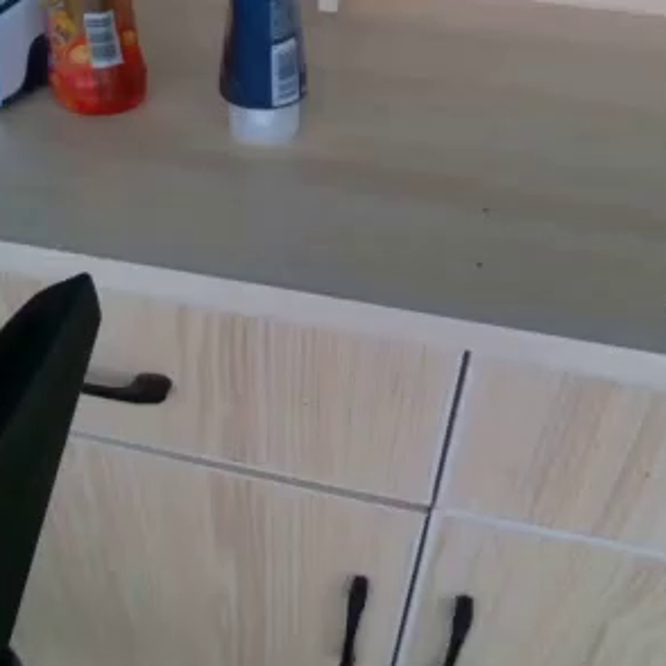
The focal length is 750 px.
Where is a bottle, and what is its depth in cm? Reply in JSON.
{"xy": [82, 12], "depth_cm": 46.0}
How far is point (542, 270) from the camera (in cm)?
40.9
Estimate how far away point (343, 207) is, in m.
0.440
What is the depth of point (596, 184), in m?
0.478
